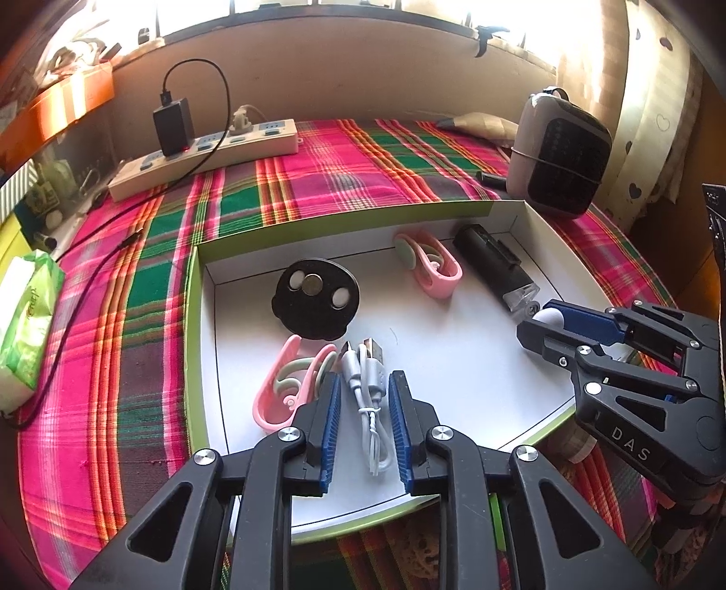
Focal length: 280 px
What's the distance to the power strip at [204, 150] from the camera position?
Approx. 24.4 centimetres.
In this image, is the black disc at [316, 304] narrower than 9 centimetres? (Y/N)
Y.
Need the closer of the grey heater at [561, 152] and the black disc at [316, 304] to the camera.
The black disc.
